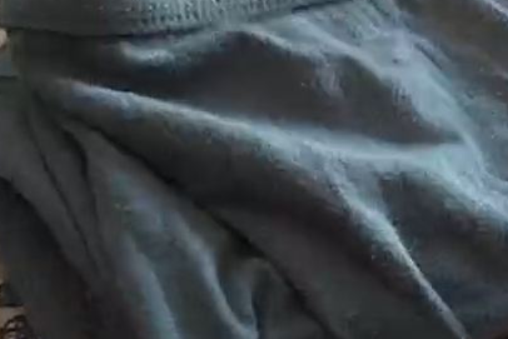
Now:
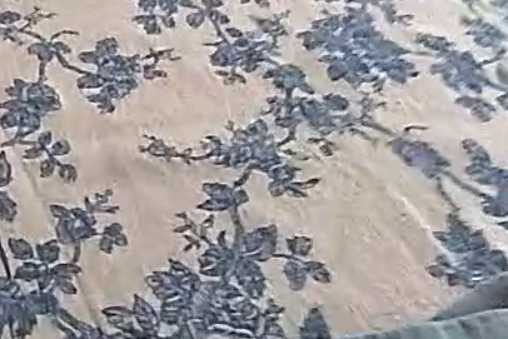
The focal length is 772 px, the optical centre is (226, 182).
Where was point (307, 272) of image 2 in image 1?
hidden
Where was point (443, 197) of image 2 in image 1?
out of view
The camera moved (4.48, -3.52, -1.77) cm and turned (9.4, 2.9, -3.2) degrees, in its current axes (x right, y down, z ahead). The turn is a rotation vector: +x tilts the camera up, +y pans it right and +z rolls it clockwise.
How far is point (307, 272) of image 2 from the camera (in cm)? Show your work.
In image 1: hidden, so can't triangulate
Depth ≈ 23.8 cm
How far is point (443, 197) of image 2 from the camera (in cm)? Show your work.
In image 1: out of view, so can't triangulate
Depth ≈ 27.2 cm
